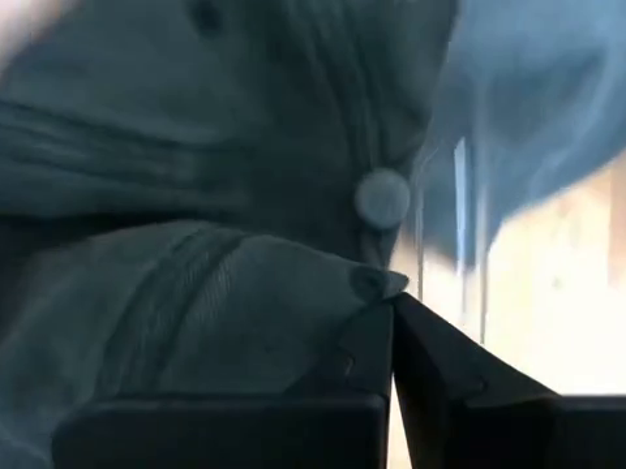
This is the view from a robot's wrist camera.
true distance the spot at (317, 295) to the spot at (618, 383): 28.6 centimeters
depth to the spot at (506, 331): 25.3 centimeters
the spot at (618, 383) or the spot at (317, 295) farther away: the spot at (618, 383)
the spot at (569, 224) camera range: 26.0 centimeters
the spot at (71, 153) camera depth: 17.1 centimeters
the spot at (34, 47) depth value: 17.2 centimeters
